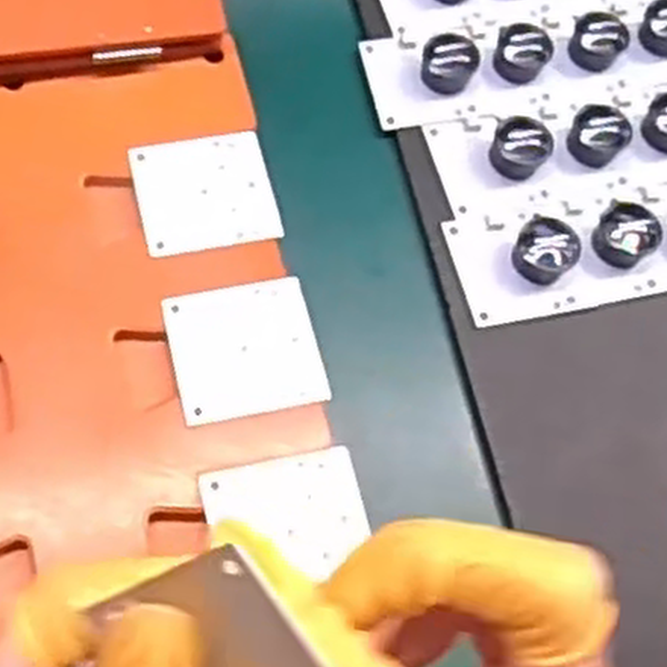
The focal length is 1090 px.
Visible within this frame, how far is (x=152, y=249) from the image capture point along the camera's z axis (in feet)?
1.213

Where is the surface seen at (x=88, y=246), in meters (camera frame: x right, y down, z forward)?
(-0.084, -0.029, 0.367)

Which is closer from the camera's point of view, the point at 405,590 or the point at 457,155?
the point at 405,590

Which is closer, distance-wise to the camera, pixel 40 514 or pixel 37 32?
pixel 40 514

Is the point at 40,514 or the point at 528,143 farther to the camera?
the point at 528,143

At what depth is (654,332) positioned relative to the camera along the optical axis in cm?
42.6

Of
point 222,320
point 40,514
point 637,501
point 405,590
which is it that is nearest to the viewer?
point 405,590

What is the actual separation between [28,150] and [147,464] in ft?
0.398

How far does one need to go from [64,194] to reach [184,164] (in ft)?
0.145

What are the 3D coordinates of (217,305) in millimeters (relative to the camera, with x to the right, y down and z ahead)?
(-39, -9, 365)

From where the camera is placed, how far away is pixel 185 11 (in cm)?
39.3

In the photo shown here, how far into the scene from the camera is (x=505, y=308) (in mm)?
415

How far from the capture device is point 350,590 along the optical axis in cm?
23.3

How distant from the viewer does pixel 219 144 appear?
389 mm

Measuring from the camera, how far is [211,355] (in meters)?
0.358

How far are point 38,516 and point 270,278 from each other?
0.108 m

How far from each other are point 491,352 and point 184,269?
11.9 cm

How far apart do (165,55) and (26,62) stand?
52 millimetres

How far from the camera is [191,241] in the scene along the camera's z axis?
37.4 cm

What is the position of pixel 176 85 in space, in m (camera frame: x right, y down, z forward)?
(-0.058, -0.092, 0.395)

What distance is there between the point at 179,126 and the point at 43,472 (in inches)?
5.29

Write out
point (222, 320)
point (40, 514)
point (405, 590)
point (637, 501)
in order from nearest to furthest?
1. point (405, 590)
2. point (40, 514)
3. point (222, 320)
4. point (637, 501)

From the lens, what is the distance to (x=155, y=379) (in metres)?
0.353
